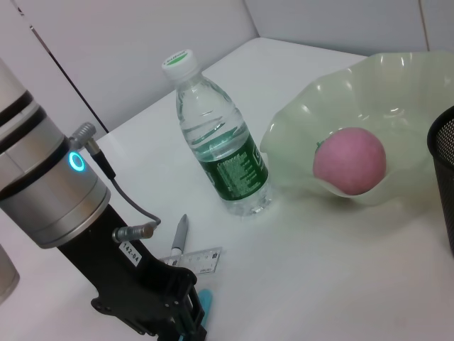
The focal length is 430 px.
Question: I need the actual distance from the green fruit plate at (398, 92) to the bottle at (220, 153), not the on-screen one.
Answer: 210 millimeters or so.

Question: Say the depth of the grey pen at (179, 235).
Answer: Close to 464 millimeters.

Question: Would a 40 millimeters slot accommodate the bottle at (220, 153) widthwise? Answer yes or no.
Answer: No

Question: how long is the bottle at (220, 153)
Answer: 179 millimeters end to end.

